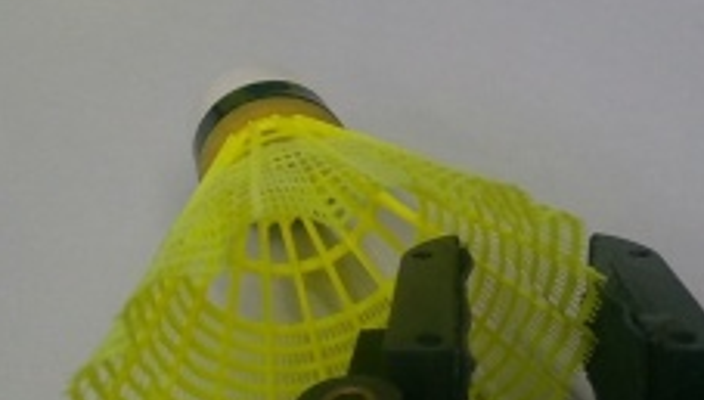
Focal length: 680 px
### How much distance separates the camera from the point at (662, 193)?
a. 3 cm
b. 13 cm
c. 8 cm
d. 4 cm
b.

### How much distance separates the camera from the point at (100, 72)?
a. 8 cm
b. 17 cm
b.

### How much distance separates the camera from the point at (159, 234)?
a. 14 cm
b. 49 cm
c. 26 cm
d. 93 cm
a.

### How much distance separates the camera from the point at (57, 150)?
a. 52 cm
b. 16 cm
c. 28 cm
b.

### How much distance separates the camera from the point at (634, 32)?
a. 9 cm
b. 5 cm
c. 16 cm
c.

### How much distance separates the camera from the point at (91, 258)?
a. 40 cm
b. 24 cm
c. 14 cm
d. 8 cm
c.

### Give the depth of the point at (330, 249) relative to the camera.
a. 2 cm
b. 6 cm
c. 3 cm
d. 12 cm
d.

